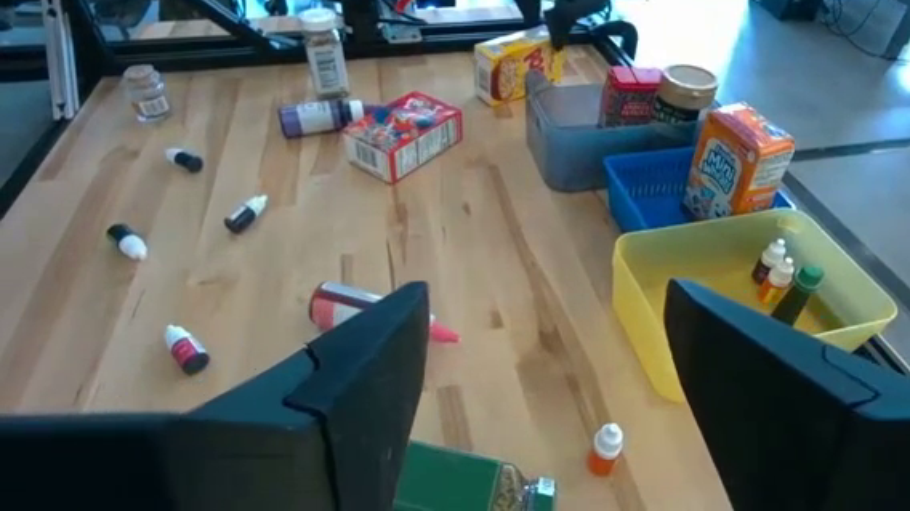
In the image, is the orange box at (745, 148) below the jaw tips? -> no
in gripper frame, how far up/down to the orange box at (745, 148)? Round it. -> down by 4 centimetres
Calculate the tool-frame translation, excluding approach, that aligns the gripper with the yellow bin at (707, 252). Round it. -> right by 16 centimetres, down by 13 centimetres
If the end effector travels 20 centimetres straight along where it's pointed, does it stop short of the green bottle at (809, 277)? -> yes
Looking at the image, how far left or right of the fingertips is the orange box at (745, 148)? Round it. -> right by 19 centimetres
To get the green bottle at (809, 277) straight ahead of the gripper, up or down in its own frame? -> down
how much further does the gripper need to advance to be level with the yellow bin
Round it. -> 32 centimetres
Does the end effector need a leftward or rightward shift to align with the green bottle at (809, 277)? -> right
